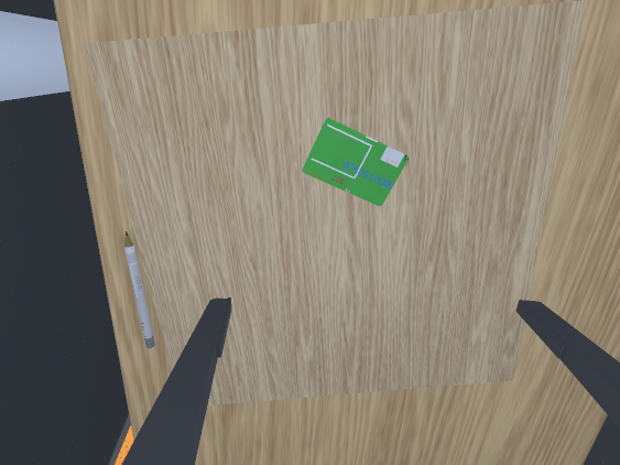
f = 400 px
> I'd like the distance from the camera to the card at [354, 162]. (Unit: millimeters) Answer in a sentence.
The card at [354, 162] is at a depth of 371 mm.
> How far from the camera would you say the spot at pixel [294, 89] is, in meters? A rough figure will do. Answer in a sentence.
Looking through the camera, the spot at pixel [294, 89] is about 0.34 m away.
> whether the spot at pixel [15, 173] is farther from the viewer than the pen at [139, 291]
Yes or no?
yes
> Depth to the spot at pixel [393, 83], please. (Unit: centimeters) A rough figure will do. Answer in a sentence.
The depth of the spot at pixel [393, 83] is 35 cm.
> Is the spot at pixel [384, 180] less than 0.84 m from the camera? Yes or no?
yes
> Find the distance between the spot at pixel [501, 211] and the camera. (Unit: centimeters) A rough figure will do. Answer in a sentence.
Relative to the camera, the spot at pixel [501, 211] sits at a depth of 40 cm.
